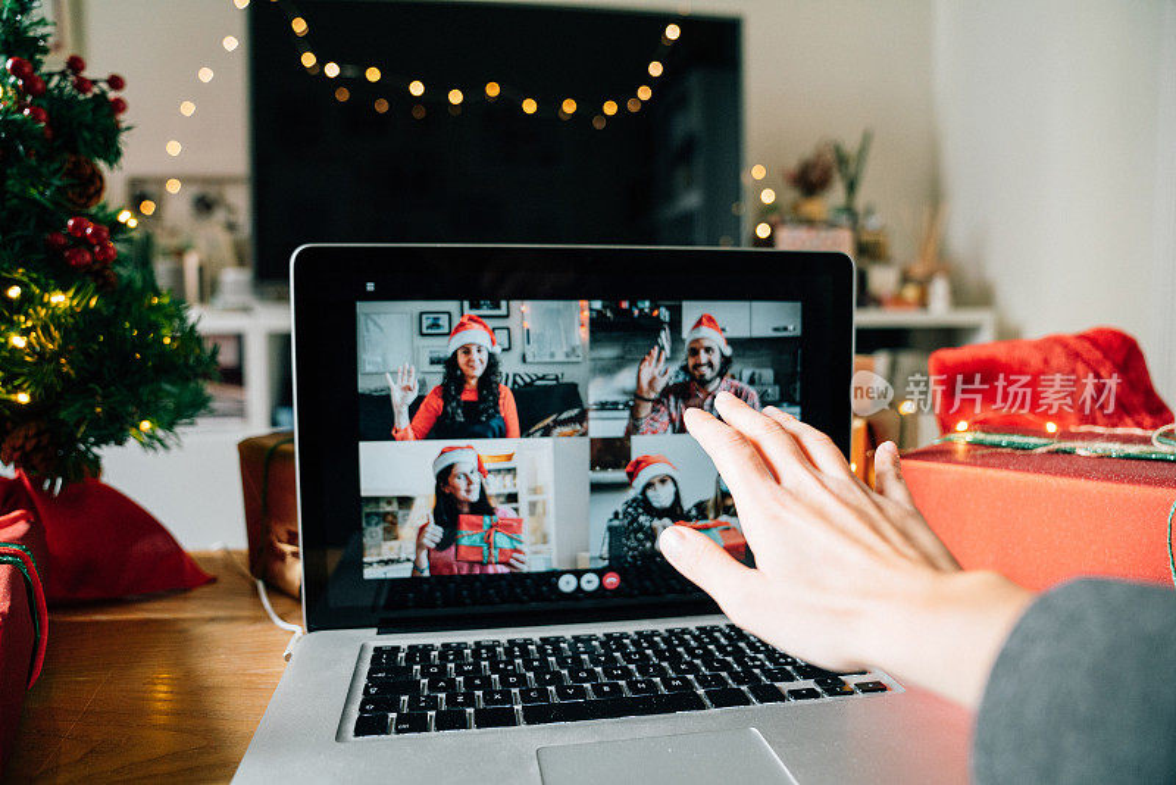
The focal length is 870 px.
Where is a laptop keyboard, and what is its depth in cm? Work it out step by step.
Position in the image: (587, 678)
Opposite edges: (362, 696), (882, 682)
Size in the image = sqrt((882 - 362)^2 + (696 - 682)^2) = 520 px
Real size ≈ 27.0 cm
Distance from the camera = focal length * real size / size in the image = 870 * 27.0 / 520 = 45.2 cm
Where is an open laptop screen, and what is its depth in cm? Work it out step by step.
Position in the image: (537, 422)
Opposite edges: (303, 493), (850, 325)
Size in the image = sqrt((850 - 303)^2 + (493 - 325)^2) = 572 px
Real size ≈ 35.1 cm
Distance from the camera = focal length * real size / size in the image = 870 * 35.1 / 572 = 53.4 cm
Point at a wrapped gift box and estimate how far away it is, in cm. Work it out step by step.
Position in the image: (271, 510)
Opposite edges: (265, 435), (280, 590)
Size in the image = sqrt((280 - 265)^2 + (590 - 435)^2) = 156 px
Real size ≈ 10.6 cm
Distance from the camera = focal length * real size / size in the image = 870 * 10.6 / 156 = 59.1 cm
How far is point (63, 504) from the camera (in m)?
0.589
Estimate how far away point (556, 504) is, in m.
0.538
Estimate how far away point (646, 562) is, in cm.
54.8
